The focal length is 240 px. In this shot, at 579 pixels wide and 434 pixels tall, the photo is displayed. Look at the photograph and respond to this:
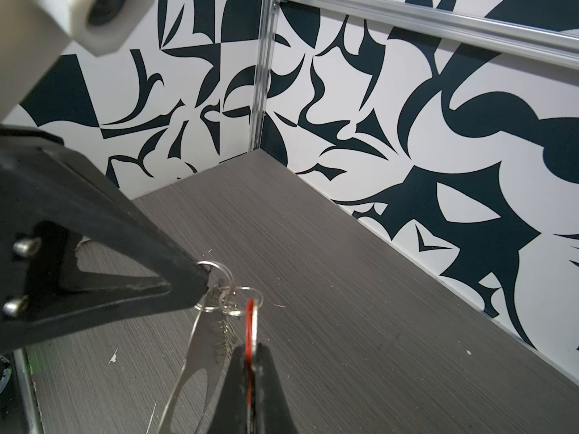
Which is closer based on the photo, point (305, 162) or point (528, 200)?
point (528, 200)

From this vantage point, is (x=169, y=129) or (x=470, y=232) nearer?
(x=470, y=232)

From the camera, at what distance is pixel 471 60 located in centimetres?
47.0

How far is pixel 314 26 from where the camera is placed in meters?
0.607

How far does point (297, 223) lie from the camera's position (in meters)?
0.642

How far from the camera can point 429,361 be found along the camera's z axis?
479mm

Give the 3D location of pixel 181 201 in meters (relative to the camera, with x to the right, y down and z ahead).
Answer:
(-0.285, -0.038, 0.601)

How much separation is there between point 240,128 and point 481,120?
61.2cm

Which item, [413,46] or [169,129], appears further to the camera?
[169,129]

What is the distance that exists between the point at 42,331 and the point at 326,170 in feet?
2.348

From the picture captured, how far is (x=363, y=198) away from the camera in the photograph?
0.700 metres

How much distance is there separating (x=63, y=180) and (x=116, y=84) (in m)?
0.565

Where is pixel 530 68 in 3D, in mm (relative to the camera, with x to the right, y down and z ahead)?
(358, -211, 435)

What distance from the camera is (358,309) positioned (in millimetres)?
514

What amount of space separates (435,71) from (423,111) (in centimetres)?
6.6

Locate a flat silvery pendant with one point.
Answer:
[197,349]

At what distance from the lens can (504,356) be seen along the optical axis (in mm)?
527

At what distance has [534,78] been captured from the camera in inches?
17.22

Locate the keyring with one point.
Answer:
(228, 297)
